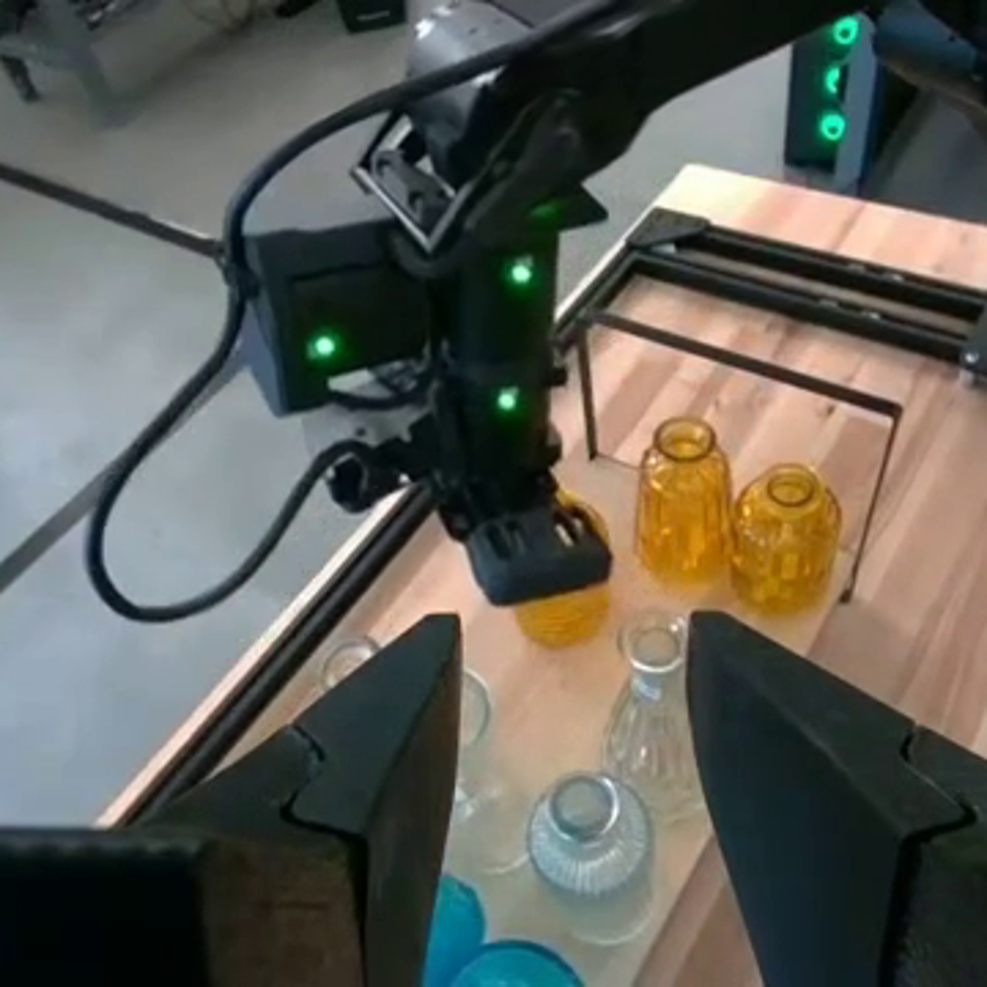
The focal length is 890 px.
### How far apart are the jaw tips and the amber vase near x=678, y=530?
44.4 cm

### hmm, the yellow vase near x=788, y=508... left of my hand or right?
right

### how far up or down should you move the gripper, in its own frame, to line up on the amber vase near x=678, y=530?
14.7 cm down

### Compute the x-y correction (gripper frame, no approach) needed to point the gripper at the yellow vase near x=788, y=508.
14.7 cm to the right and 11.8 cm down

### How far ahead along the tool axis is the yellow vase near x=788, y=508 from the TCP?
36.9 cm

